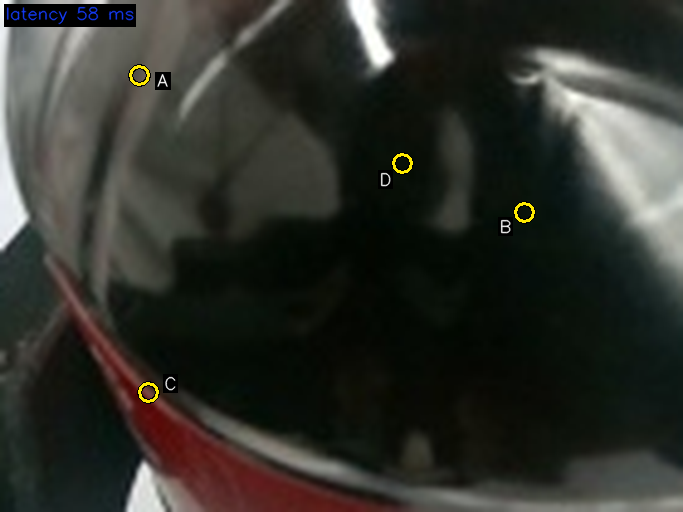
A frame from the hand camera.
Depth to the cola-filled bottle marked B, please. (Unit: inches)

approx. 2.2 inches

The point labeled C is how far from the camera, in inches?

approx. 2.5 inches

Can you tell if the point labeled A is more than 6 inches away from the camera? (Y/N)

N

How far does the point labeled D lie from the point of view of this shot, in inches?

approx. 2.2 inches

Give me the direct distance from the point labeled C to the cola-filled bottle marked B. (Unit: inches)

approx. 1.0 inches

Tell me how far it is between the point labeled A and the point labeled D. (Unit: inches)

approx. 0.6 inches

